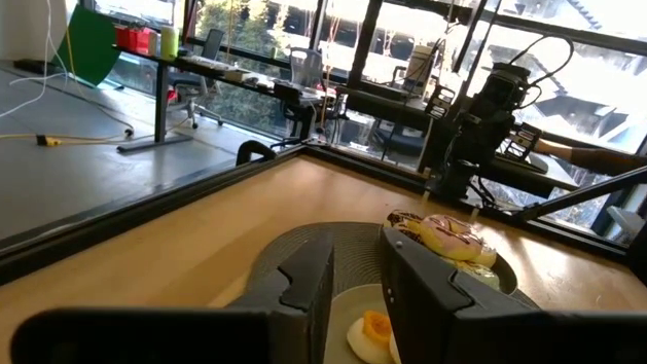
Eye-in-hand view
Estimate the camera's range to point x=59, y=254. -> 327mm
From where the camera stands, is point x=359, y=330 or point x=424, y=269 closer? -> Point x=424, y=269
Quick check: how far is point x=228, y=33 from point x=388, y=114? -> 2947mm
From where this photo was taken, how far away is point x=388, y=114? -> 1195mm
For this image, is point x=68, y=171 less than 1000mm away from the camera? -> No
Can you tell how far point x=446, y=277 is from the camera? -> 70mm
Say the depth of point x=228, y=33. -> 3522mm
